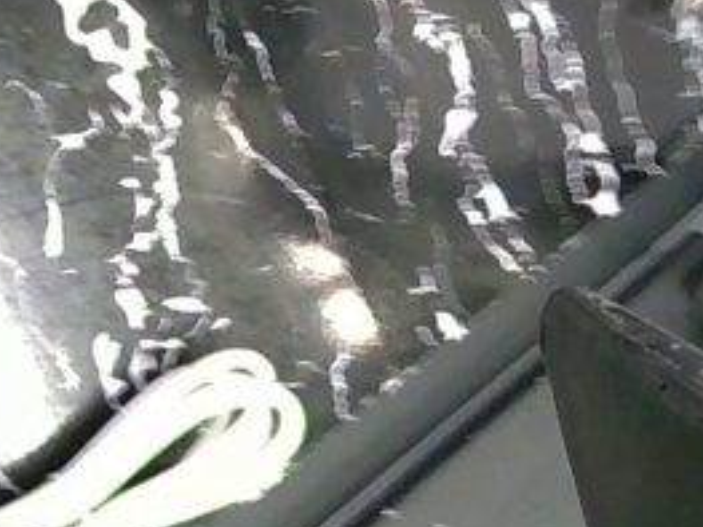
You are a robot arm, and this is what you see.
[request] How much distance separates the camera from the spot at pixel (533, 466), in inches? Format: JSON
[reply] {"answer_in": 18.7}
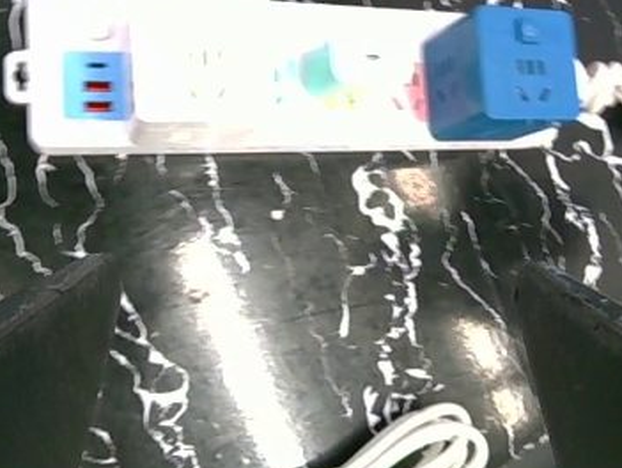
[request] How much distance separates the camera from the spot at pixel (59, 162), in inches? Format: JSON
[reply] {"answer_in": 13.9}
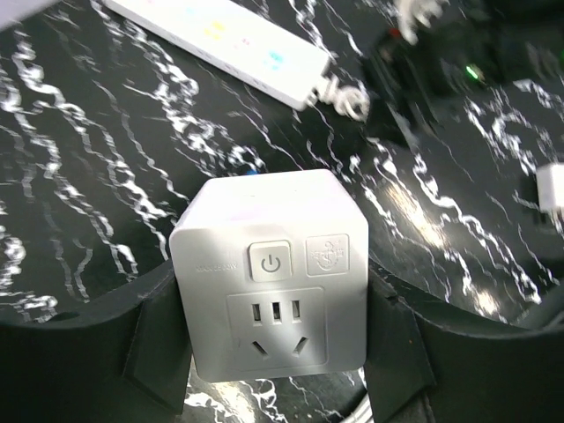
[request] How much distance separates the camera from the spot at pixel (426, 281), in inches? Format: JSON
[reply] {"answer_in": 17.0}
